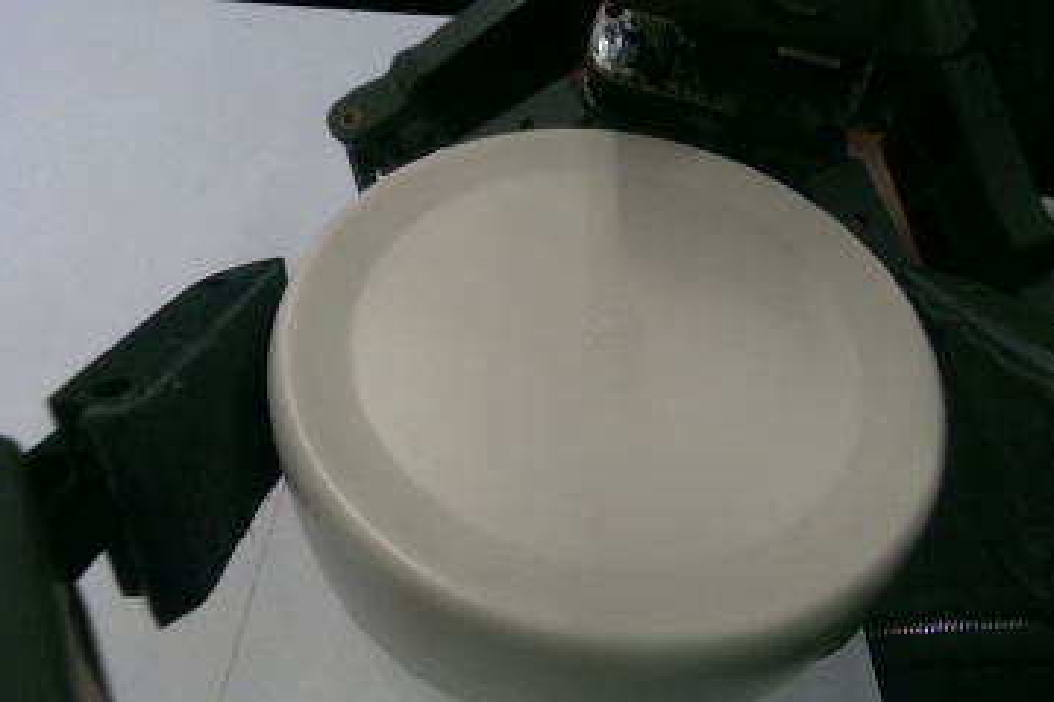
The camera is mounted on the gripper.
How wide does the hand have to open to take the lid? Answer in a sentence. The lid is approximately 7.6 cm in width.
